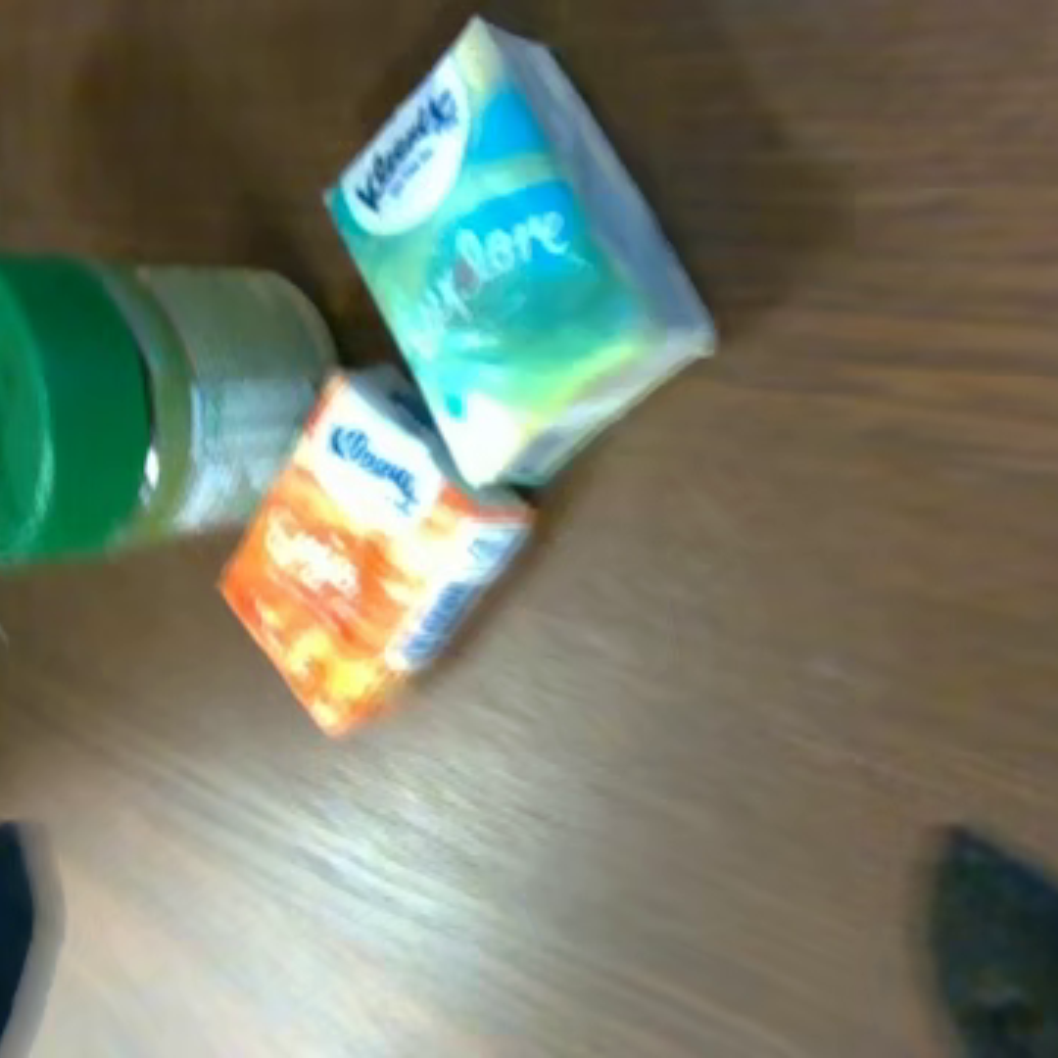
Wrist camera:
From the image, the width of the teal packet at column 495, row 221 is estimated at 5.5 cm.
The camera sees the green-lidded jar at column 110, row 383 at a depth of 19.0 cm.
